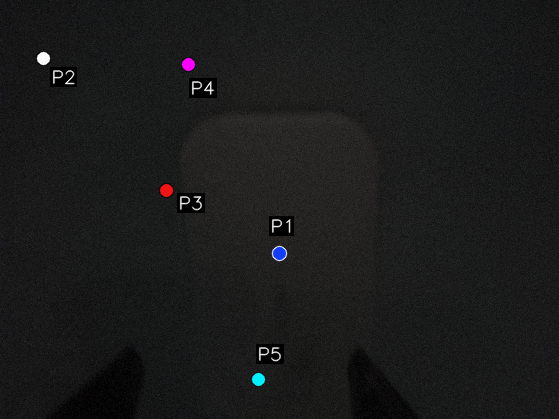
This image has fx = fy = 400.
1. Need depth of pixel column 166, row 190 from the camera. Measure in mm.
156
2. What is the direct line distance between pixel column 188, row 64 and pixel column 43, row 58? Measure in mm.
53
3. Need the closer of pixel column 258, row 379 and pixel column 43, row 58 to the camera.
pixel column 43, row 58
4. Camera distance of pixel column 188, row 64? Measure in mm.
139
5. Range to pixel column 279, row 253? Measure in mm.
152
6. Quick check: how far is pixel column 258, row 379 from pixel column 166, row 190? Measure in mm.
95
